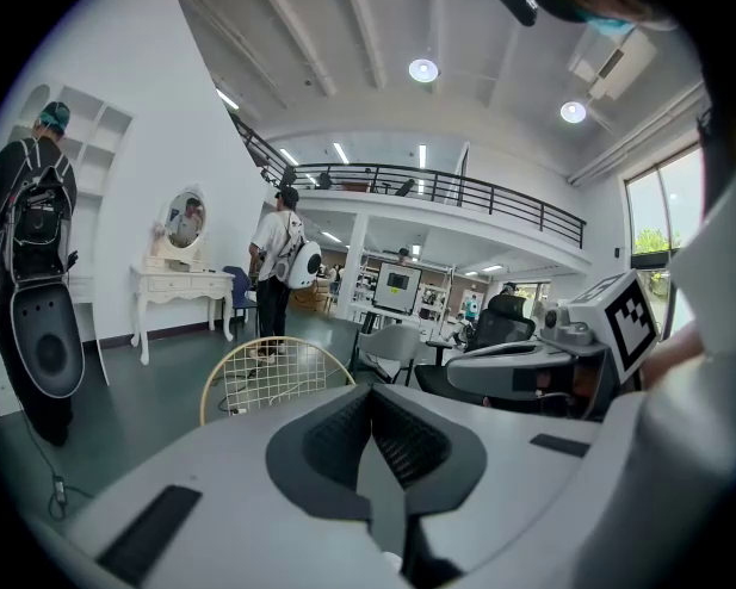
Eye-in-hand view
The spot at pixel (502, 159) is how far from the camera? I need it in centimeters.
Roughly 289 cm.
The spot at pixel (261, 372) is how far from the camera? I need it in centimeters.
148 cm.
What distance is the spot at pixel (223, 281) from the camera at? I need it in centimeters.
156 cm from the camera.
